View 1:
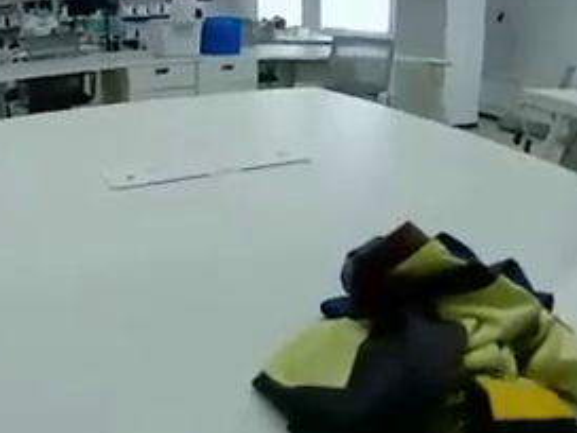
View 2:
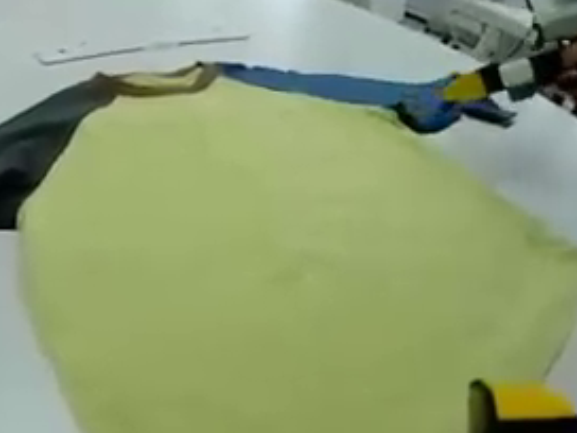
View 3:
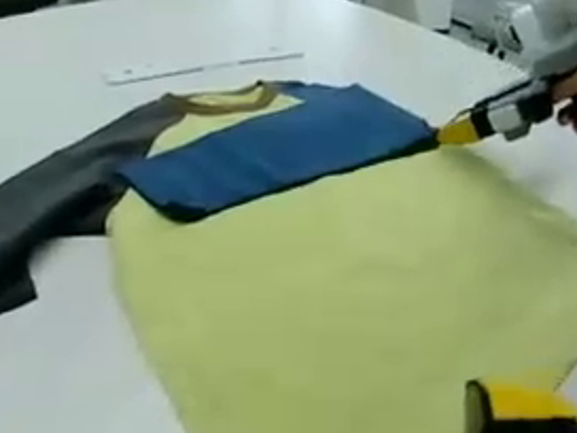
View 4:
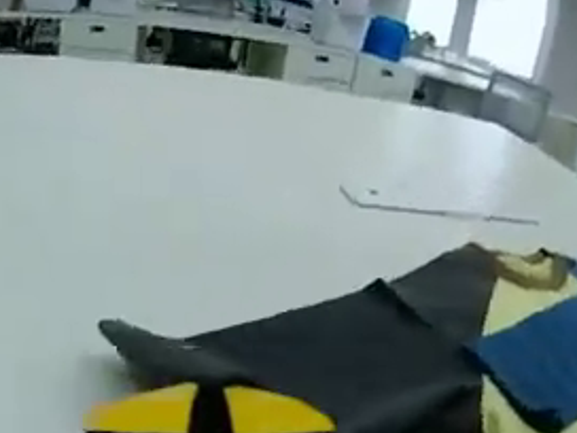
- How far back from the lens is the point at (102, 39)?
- 1.966 m.
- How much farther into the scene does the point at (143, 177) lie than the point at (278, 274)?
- 0.089 m.
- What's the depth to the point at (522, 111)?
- 2.489 m.
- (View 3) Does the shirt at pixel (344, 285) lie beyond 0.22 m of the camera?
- Yes.
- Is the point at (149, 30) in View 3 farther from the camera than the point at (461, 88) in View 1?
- No.
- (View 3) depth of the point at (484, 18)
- 4.567 m.
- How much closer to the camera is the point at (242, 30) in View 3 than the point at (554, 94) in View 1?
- 1.302 m.
